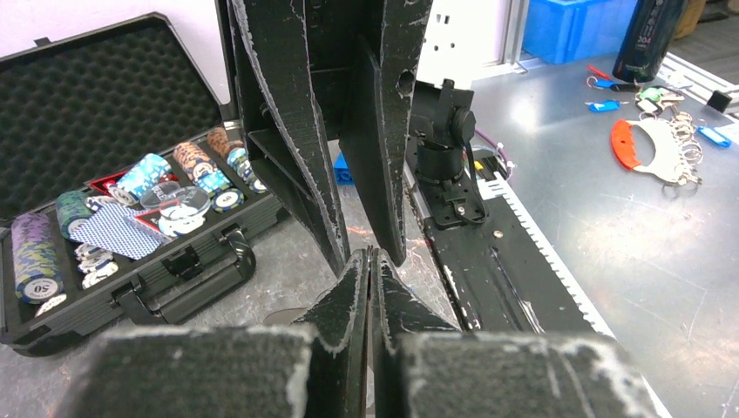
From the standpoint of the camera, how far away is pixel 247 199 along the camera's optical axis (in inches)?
18.02

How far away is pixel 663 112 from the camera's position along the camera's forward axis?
1.932ft

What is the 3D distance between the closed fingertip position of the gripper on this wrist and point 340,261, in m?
0.016

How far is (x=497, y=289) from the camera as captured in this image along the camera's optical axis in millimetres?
404

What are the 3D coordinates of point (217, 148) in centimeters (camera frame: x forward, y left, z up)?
(54.5, 22.9, 9.0)

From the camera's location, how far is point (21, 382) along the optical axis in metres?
0.380

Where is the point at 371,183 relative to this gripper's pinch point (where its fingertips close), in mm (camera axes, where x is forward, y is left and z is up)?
(20, 0, 31)

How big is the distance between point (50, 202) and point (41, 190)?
0.031 m

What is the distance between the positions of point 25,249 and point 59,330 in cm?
11.5

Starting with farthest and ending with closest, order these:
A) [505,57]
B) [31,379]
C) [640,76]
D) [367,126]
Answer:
[505,57], [640,76], [31,379], [367,126]

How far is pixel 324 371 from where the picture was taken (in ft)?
0.139

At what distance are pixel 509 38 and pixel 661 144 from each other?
13.46 inches

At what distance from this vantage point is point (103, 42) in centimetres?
55.7

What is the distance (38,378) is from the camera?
1.252 ft

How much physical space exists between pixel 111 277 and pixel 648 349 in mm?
529

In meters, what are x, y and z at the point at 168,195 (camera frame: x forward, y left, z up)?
(0.470, 0.259, 0.019)

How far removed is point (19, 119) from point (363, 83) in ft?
2.002

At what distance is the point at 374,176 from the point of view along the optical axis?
164 mm

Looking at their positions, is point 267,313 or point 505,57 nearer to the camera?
point 267,313

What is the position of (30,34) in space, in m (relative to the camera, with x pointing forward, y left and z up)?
(0.569, 0.523, 0.267)

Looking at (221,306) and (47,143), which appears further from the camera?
(47,143)

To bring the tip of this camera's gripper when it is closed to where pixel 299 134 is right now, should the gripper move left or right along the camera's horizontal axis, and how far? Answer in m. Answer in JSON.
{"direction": "left", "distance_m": 0.025}

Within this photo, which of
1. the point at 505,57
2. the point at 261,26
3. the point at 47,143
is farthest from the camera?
the point at 505,57

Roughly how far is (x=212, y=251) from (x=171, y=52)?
0.359m

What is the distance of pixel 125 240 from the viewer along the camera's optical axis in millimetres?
426

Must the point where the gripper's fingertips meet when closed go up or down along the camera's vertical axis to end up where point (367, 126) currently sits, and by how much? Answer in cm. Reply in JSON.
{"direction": "up", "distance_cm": 5.4}

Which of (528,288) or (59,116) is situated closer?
(528,288)
